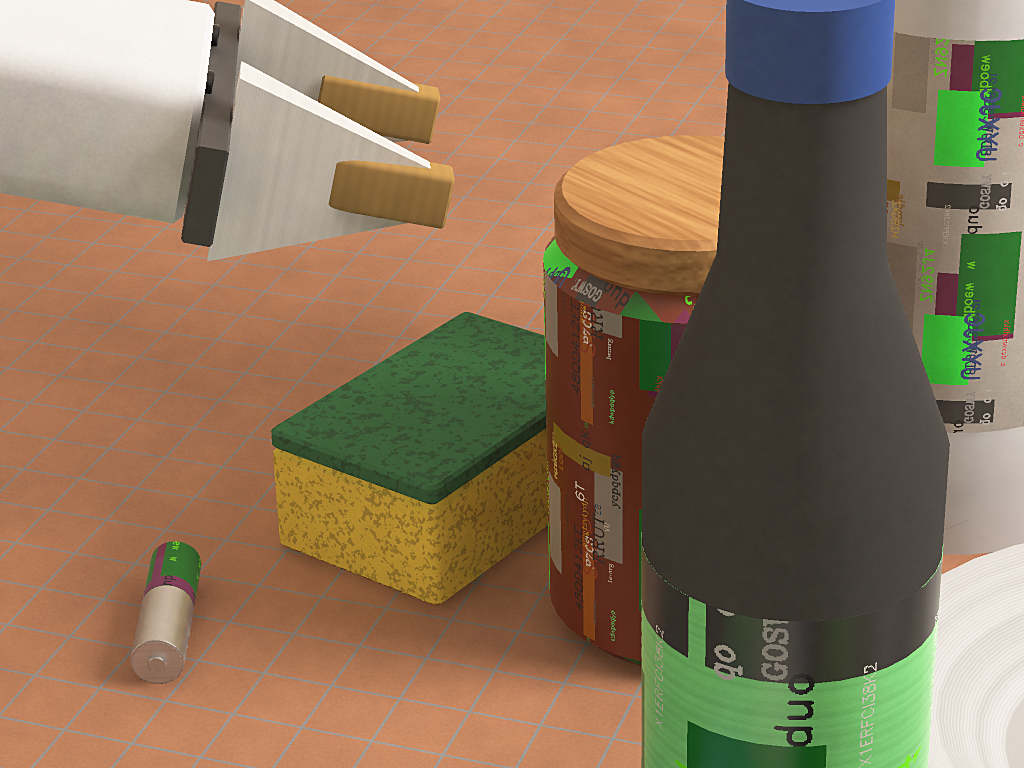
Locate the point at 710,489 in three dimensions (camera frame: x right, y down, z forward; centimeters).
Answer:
(3.7, 2.0, 45.8)

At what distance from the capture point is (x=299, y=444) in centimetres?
68.6

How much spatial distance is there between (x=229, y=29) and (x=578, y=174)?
128 millimetres

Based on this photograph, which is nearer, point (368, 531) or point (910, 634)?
point (910, 634)

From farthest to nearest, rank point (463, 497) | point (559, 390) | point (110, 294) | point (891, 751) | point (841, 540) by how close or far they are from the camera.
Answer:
1. point (110, 294)
2. point (463, 497)
3. point (559, 390)
4. point (891, 751)
5. point (841, 540)

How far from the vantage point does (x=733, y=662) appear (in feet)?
1.546

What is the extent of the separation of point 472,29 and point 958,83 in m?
0.490

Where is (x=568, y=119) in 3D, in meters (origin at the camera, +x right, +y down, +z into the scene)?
(0.023, -0.108, 0.998)

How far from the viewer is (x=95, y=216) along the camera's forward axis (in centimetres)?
92.3

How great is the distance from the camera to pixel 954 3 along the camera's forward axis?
62.2 centimetres

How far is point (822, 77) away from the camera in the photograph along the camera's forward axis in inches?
16.83

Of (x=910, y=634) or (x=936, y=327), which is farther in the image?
(x=936, y=327)

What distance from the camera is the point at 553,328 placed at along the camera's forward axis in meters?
0.623

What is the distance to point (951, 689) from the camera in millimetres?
620

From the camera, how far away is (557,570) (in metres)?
0.658

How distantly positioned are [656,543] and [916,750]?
0.071m

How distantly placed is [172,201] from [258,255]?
0.414 metres
